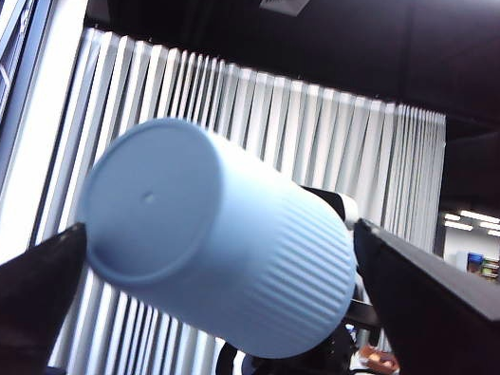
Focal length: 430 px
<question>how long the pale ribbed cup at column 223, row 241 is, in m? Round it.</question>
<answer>approx. 0.09 metres</answer>
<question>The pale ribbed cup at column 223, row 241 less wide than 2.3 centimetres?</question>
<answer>no</answer>
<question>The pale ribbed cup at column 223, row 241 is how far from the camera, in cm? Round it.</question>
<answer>approx. 12 centimetres</answer>
